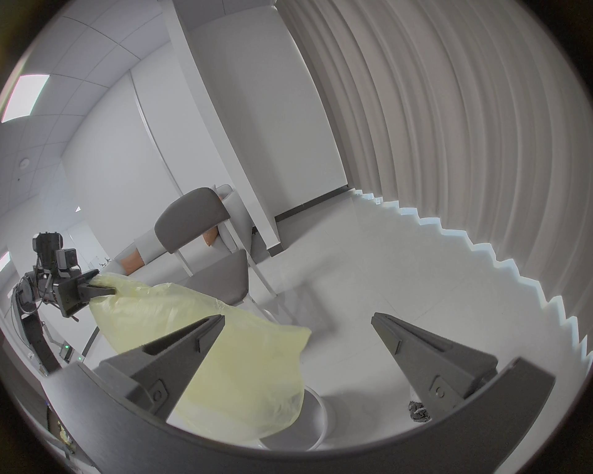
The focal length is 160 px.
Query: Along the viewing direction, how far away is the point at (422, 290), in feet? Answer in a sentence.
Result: The estimated depth of the point at (422, 290) from the camera is 2.1 feet.
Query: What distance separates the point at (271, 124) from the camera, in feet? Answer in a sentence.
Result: The camera is separated from the point at (271, 124) by 5.3 feet.
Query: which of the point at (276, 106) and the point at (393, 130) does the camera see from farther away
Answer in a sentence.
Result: Between the point at (276, 106) and the point at (393, 130), the one lying at greater depth is the point at (276, 106).
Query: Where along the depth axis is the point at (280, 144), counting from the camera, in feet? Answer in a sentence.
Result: In this image, the depth of the point at (280, 144) is roughly 5.6 feet.
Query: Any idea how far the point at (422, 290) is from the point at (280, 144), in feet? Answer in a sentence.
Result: The estimated distance from the point at (280, 144) to the point at (422, 290) is 6.3 feet.
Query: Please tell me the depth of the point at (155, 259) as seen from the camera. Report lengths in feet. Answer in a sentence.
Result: The camera is separated from the point at (155, 259) by 5.3 feet.
